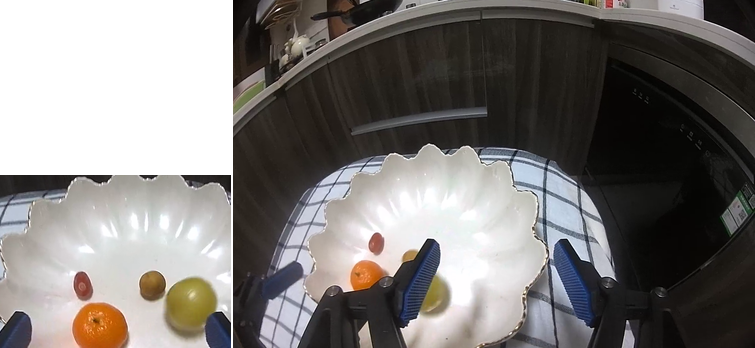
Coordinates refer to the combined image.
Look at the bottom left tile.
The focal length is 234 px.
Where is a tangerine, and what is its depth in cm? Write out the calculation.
Position in the image: (100, 328)
Edges: (72, 330), (128, 330)
Apparent span = 128 − 72 = 56 px
Real span ≈ 4.6 cm
Depth = focal length × real span ÷ apparent span = 234 × 4.6 ÷ 56 = 19.2 cm
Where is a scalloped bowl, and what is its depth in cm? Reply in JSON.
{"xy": [121, 204], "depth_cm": 29.6}
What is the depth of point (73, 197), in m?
0.28
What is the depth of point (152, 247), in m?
0.28
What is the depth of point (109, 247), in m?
0.28
